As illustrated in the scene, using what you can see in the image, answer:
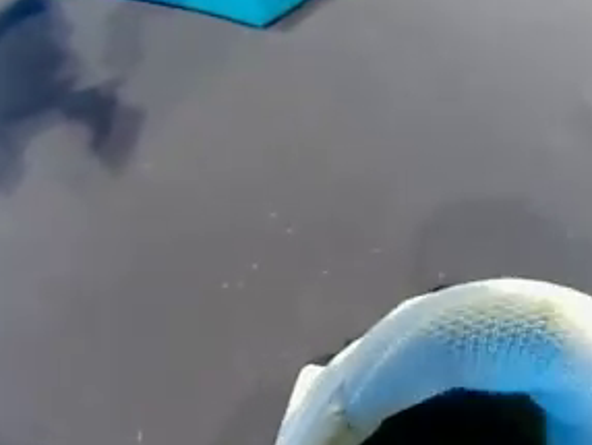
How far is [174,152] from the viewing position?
211mm

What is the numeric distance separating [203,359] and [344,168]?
10.2cm

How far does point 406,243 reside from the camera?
7.03 inches

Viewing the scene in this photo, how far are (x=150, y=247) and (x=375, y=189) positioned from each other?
103 mm

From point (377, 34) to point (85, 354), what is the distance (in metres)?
0.23

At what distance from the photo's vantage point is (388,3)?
0.896 feet

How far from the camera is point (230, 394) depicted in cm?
15.3

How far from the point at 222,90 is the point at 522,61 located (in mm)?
183

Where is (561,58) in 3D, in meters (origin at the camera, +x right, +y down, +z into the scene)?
(0.169, -0.124, 0.249)

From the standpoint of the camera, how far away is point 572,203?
18.7 cm

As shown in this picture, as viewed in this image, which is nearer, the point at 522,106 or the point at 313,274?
the point at 313,274

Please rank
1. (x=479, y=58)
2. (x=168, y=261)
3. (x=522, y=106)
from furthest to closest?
(x=479, y=58), (x=522, y=106), (x=168, y=261)

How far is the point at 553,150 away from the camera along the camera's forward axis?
20.5 cm

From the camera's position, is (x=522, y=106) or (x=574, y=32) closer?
(x=522, y=106)

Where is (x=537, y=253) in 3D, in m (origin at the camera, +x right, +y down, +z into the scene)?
(0.107, 0.012, 0.173)

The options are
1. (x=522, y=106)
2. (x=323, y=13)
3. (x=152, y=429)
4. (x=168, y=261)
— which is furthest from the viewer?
(x=323, y=13)

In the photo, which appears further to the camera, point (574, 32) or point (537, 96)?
point (574, 32)

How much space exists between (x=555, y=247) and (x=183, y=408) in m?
0.18

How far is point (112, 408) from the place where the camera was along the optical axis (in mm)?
153

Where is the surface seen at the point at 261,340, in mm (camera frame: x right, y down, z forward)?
(-14, 43, 162)

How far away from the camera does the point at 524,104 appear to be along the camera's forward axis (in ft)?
0.73

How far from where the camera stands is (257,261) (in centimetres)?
17.8

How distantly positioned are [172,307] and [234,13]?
186 millimetres
